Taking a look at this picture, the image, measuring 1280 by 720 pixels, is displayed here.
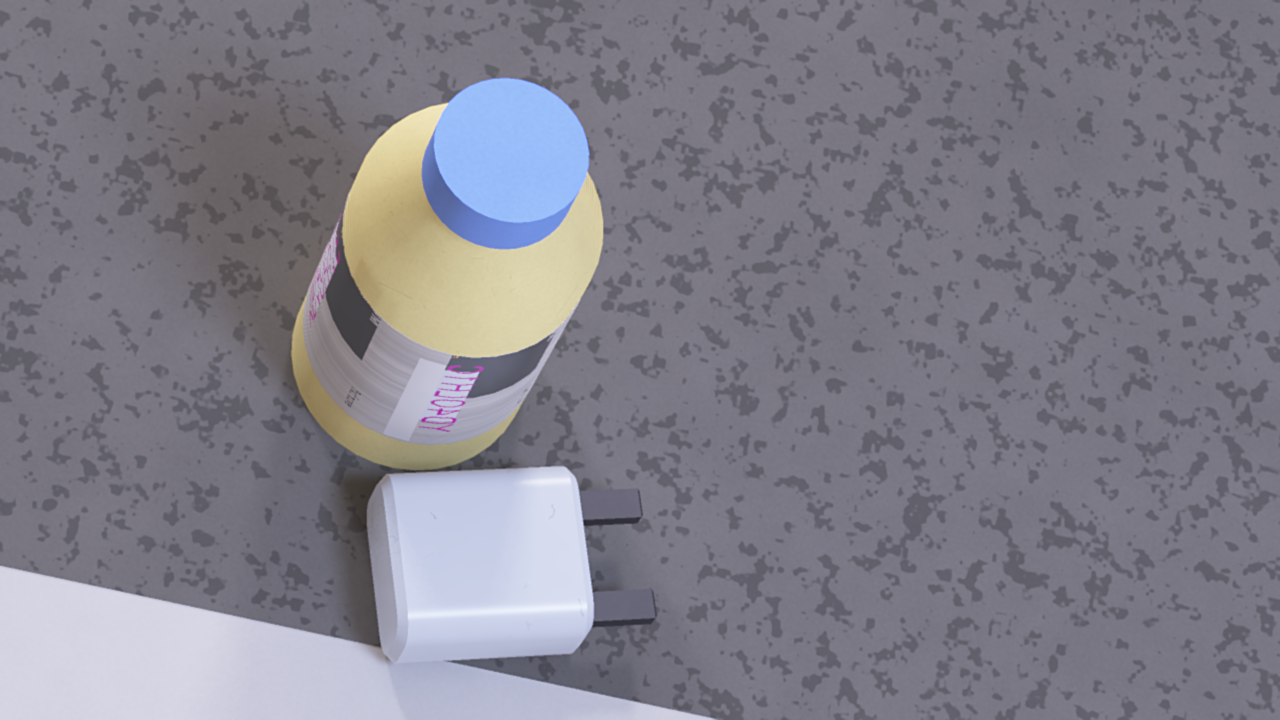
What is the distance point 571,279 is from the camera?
944 millimetres

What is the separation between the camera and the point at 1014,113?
1071mm

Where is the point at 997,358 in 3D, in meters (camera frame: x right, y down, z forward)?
(0.077, 0.000, 1.047)

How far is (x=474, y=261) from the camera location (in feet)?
3.05

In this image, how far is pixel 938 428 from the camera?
1038 millimetres

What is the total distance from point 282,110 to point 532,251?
118 millimetres

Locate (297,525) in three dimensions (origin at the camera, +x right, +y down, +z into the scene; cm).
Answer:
(-7.0, 3.4, 99.6)

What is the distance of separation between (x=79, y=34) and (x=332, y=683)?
152mm

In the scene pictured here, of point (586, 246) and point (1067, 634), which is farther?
point (1067, 634)

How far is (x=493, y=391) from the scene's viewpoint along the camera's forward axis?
97.1cm

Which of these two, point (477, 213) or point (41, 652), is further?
point (41, 652)

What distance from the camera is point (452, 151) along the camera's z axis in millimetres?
918

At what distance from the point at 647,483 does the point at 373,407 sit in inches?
2.67

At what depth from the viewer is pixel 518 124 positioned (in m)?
0.92

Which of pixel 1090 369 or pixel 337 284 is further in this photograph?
pixel 1090 369

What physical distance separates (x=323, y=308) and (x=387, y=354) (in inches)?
0.92

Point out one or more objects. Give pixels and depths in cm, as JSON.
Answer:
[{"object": "plug", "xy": [493, 563], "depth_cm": 97.8}]

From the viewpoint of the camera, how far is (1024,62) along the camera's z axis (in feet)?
3.53
